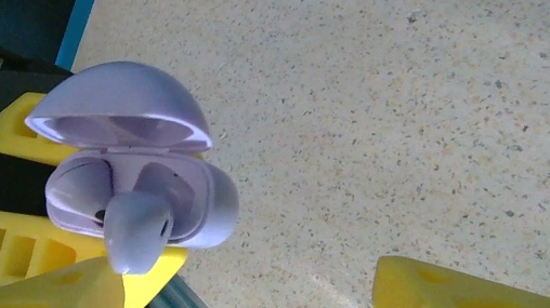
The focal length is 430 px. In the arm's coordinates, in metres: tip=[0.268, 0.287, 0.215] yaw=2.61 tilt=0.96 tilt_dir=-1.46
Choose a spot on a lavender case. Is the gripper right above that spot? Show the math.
Lavender case: pixel (136, 190)
Going straight down, the gripper lands at: (476, 244)
Gap right in the picture ≈ -0.018 m
Gap up in the picture ≈ 0.019 m
Picture right, in the arm's axes = (cos(yaw), sin(yaw)) = (cos(2.61), sin(2.61)) = (-0.862, 0.507)
Picture up, in the arm's axes = (-sin(yaw), cos(yaw)) = (-0.507, -0.862)
Move = gap right · picture right + gap up · picture up = -0.018 · (-0.862, 0.507) + 0.019 · (-0.507, -0.862) = (0.006, -0.026) m
Goal = tip + move = (0.268, 0.287) + (0.006, -0.026) = (0.274, 0.261) m
Length of the move = √(0.006² + (-0.026)²) = 0.027 m
Lined up (within 0.02 m)? 0.027 ≥ 0.02, so no
